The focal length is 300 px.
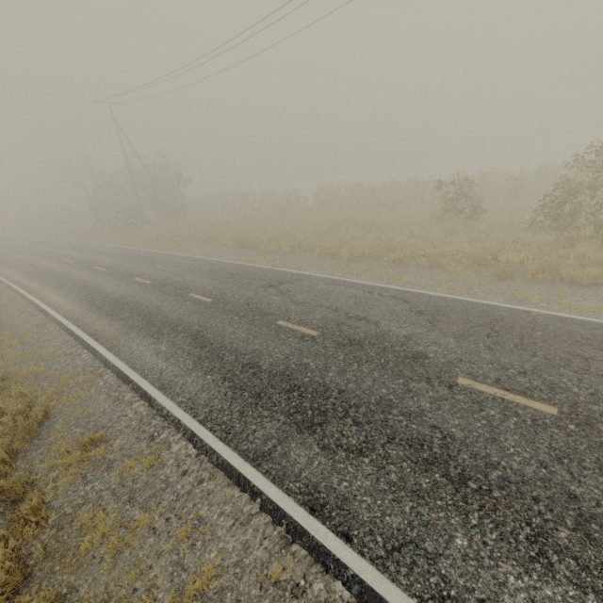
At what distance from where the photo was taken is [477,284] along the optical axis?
31.8 feet

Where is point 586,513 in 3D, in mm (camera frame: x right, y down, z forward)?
(3460, 2568, 3660)

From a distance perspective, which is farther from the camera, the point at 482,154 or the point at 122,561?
the point at 482,154

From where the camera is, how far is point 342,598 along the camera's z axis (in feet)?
11.4

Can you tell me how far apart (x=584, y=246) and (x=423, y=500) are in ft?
34.8

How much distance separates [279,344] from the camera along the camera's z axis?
7.94 m

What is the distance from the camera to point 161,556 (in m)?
4.20

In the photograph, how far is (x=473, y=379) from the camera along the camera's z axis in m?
5.80

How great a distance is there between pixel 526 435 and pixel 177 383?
6962mm

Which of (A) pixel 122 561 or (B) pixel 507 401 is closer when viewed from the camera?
(A) pixel 122 561

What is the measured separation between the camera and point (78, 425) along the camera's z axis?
6805 millimetres

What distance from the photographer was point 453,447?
4668 millimetres

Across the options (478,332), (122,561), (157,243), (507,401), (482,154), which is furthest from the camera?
(482,154)

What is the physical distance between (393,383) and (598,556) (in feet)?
10.8

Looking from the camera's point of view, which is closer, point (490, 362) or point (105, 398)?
point (490, 362)

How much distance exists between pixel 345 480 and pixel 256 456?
1.56 m

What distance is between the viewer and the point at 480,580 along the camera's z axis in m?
3.32

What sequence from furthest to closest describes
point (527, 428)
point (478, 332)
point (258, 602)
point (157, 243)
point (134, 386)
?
point (157, 243) > point (134, 386) > point (478, 332) > point (527, 428) > point (258, 602)

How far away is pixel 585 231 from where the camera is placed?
10.7m

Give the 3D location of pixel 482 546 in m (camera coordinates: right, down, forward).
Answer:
(2.14, 2.90, 3.56)

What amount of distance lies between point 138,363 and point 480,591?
8.39 metres
